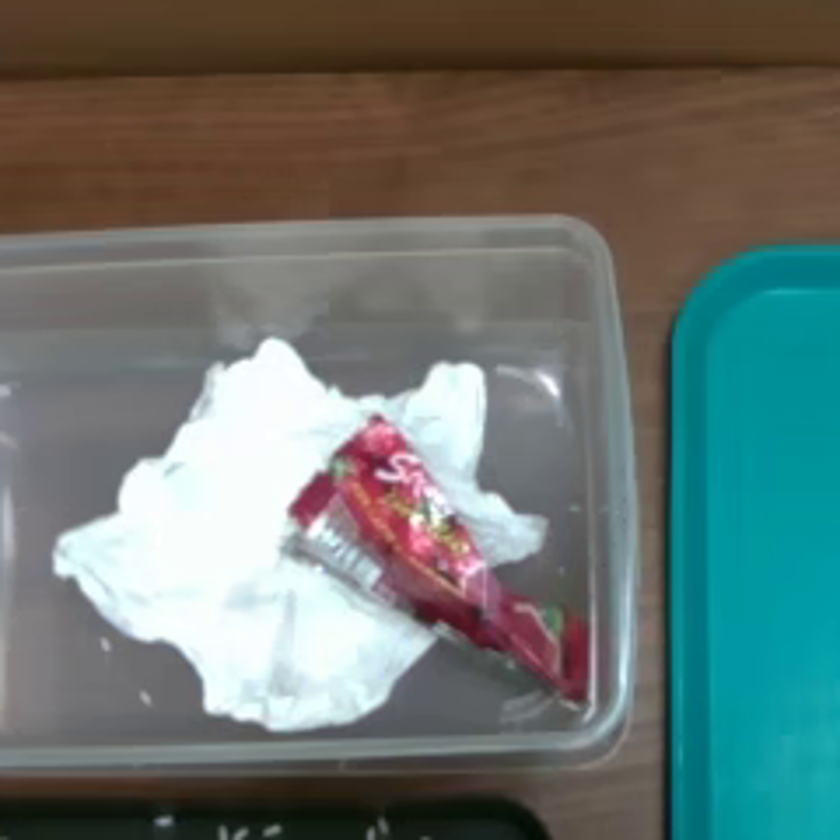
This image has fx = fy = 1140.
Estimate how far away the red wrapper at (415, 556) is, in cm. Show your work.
Actual size ≈ 11.7 cm
Edge pixels: (327, 468), (539, 681)
Apparent size = √((539 − 327)² + (681 − 468)²) = 301 px
Distance = focal length × actual size ÷ apparent size = 1140 × 11.7 ÷ 301 = 44.3 cm
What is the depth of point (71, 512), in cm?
48.9
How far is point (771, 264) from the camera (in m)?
0.492
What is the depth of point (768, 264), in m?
0.492
